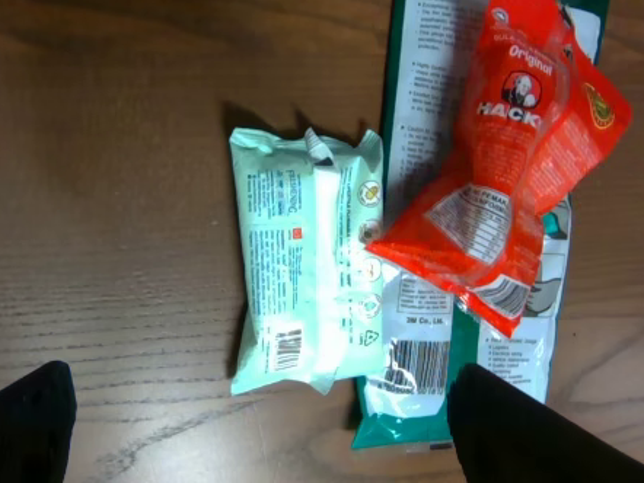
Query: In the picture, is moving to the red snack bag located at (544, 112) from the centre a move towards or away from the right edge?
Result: Towards.
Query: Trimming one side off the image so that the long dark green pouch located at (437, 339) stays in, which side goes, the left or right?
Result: Left.
